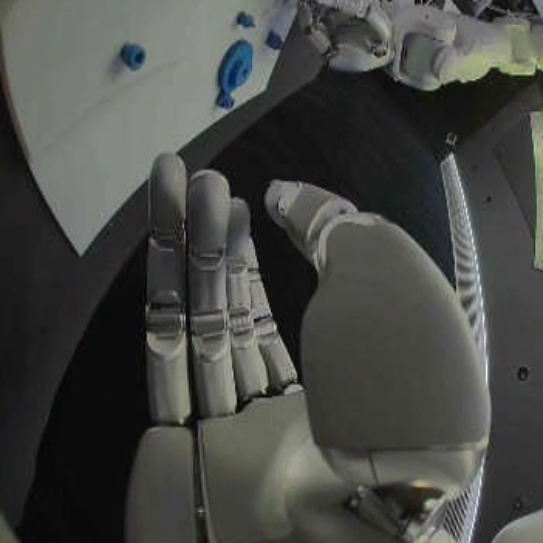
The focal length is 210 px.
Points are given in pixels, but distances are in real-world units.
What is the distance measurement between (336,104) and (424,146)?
4.891 feet

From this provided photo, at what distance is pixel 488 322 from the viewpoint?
2.655 feet

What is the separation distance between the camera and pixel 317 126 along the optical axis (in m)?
1.18

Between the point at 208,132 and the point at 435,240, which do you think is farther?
the point at 435,240

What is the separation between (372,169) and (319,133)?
0.44m

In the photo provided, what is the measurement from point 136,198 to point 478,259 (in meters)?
1.90

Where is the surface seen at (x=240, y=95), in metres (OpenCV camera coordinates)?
(-0.059, -0.234, 0.300)

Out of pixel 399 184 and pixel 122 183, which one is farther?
pixel 399 184

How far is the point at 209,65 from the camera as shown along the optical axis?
0.620ft

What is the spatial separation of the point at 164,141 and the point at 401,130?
7.830 ft

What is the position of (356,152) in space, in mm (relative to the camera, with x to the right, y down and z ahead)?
(571, -669, 1264)

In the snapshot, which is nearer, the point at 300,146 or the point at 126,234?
the point at 126,234

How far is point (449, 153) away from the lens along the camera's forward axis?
1.81 meters

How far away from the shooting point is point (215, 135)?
1.082ft

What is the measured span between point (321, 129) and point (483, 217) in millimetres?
1485

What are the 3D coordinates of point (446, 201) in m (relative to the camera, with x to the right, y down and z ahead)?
(1.910, -0.639, 1.717)

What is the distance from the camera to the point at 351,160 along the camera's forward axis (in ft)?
3.98

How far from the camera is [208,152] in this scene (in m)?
0.34

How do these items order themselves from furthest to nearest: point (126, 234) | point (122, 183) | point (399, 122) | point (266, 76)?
point (399, 122) > point (266, 76) > point (126, 234) > point (122, 183)

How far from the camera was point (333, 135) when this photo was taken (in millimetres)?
1216

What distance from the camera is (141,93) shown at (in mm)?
136

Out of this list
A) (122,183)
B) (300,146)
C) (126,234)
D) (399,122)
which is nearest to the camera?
(122,183)

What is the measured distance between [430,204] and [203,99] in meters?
2.05
